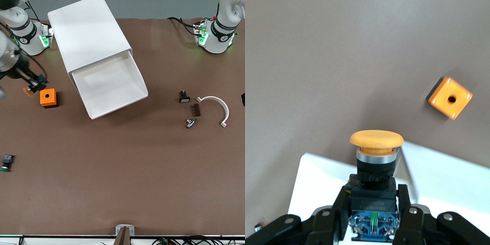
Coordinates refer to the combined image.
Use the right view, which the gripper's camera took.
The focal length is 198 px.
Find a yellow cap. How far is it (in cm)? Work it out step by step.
Pixel: (376, 139)
Edge pixels: (351, 142), (402, 142)
Apparent size = 402 - 351 = 51 px
True size ≈ 3.7 cm
Depth = focal length · true size / apparent size = 198 · 3.7 / 51 = 14.4 cm
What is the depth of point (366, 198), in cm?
14.0
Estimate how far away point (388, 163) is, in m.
0.14
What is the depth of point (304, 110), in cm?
54.3
